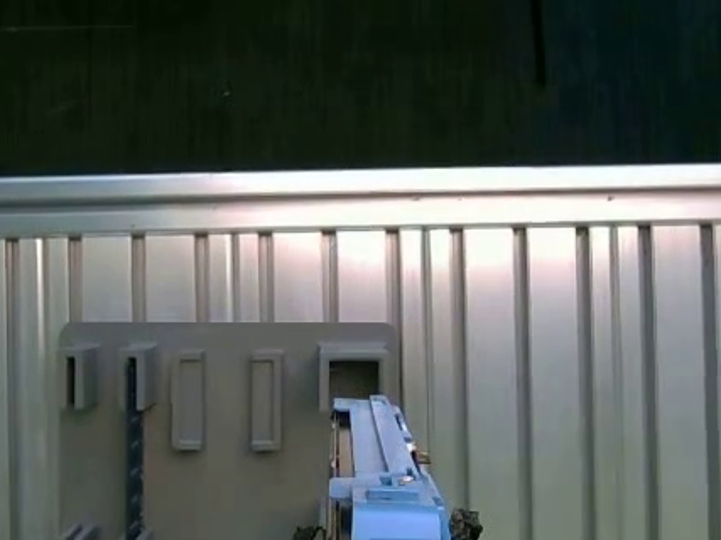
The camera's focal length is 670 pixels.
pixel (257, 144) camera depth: 1.230 m
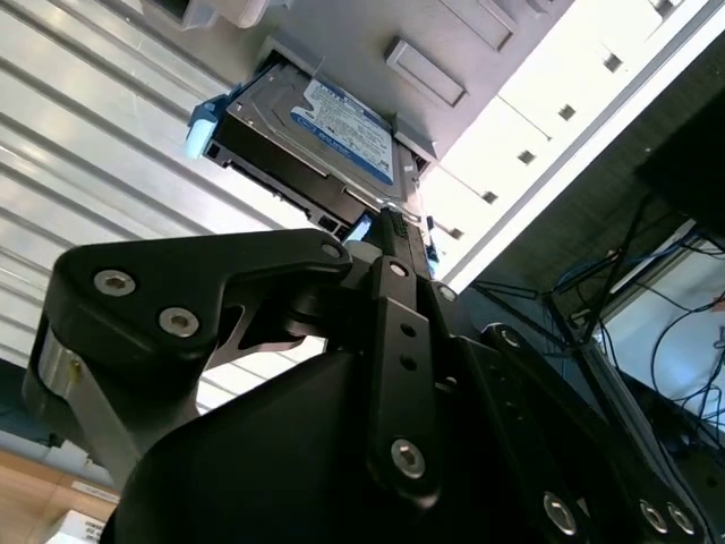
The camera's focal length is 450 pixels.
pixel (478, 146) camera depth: 0.327 m
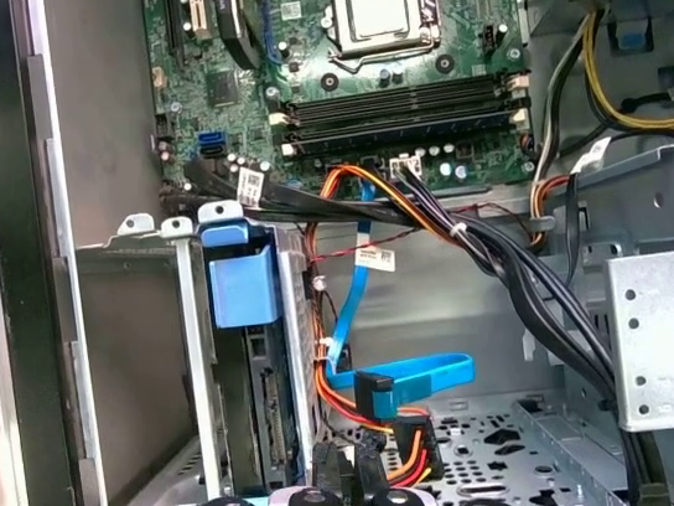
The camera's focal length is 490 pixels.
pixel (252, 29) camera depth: 0.281 m
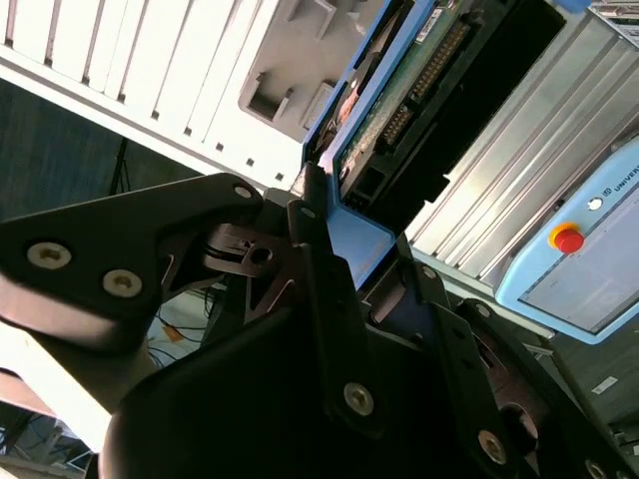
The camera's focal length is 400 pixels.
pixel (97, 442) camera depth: 0.067 m
